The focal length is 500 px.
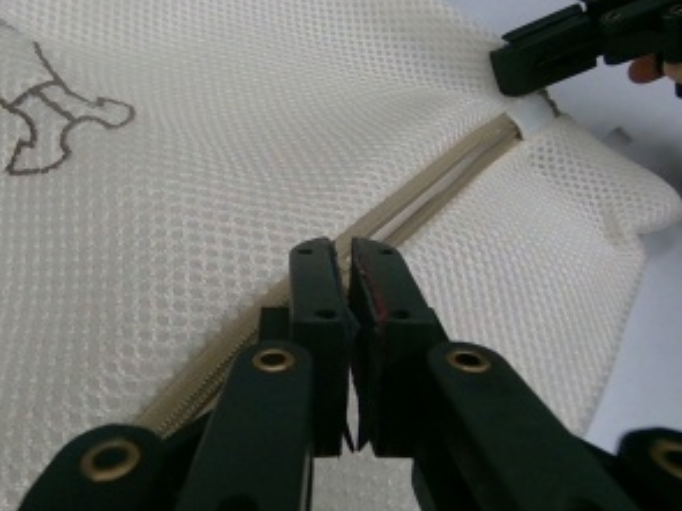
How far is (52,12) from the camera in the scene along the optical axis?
0.645 feet

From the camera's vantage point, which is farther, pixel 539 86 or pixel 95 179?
pixel 539 86

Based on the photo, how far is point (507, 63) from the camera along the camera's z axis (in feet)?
0.728

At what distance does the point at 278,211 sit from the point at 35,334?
7.7cm

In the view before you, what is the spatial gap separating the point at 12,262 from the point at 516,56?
0.208m

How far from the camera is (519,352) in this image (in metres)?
0.159

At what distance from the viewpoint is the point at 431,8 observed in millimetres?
229

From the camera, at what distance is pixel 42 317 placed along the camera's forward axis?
12.4 cm

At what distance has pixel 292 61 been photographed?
0.225 m

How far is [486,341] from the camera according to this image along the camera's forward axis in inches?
6.05

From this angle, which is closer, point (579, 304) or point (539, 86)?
point (579, 304)

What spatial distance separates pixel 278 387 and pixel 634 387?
0.563ft

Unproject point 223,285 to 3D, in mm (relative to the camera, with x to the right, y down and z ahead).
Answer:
(-31, 8, 127)

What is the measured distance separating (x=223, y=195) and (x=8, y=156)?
0.078 metres

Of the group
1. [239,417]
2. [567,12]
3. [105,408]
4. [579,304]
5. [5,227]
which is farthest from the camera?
[567,12]

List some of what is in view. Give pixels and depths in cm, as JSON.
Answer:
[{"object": "zipper", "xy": [449, 186], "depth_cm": 18.8}]

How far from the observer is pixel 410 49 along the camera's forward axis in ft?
0.766

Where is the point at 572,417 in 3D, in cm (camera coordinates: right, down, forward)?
(6.6, 4.7, 15.2)
